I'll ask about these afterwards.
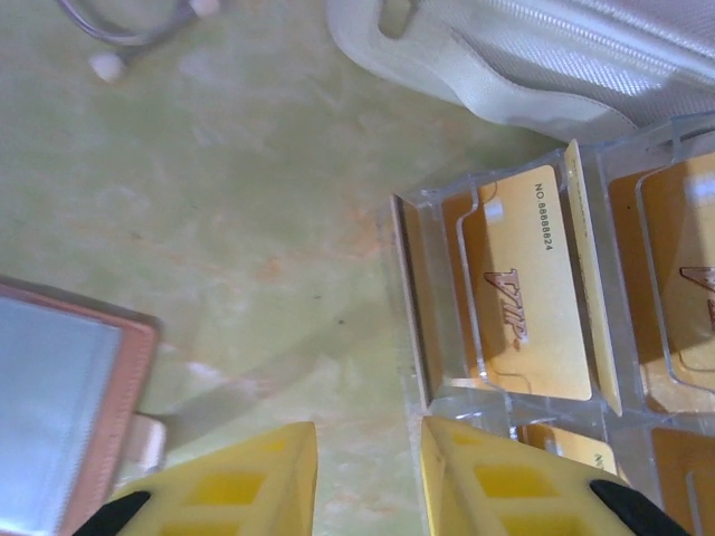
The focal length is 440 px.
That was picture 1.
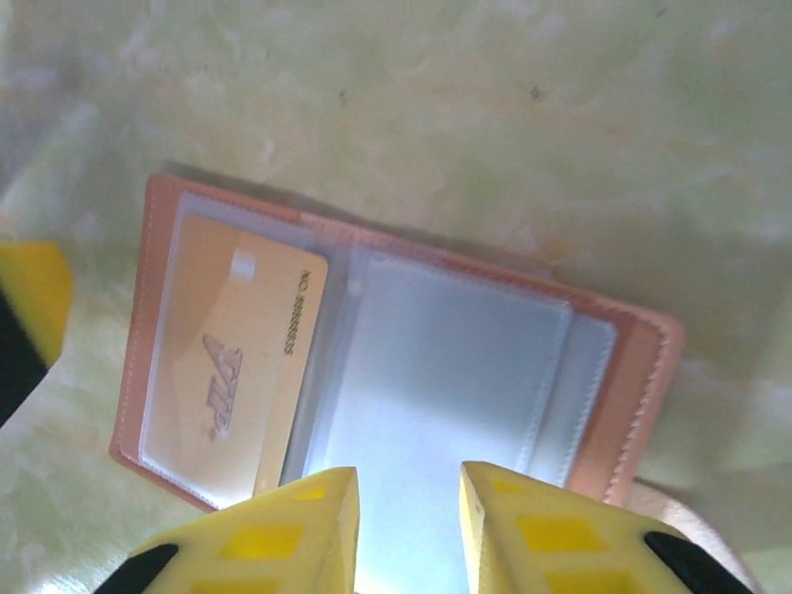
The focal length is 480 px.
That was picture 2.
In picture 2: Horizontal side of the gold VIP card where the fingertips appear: right
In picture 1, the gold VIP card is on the right.
